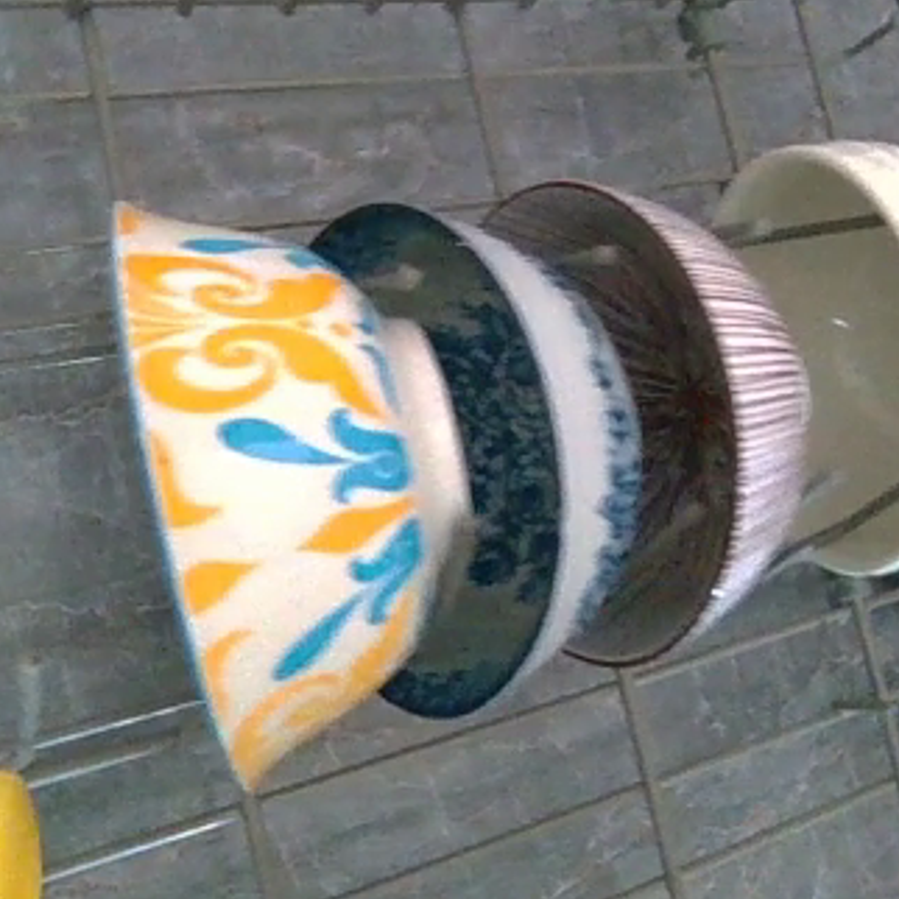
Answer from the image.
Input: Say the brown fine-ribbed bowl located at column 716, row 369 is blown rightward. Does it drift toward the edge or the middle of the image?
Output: the edge
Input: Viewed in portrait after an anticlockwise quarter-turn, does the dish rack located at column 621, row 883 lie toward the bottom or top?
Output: top
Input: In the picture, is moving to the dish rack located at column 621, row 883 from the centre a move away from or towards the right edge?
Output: towards
